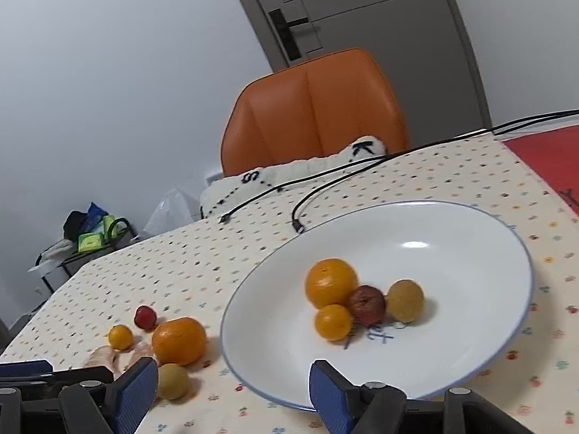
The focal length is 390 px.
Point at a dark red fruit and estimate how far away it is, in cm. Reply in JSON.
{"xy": [367, 306], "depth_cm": 23.9}
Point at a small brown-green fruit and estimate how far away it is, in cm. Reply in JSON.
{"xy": [405, 298], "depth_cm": 22.6}
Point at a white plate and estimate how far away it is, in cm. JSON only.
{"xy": [473, 270], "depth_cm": 22.8}
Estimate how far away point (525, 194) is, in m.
0.289
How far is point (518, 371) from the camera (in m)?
0.167
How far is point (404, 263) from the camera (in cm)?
27.9
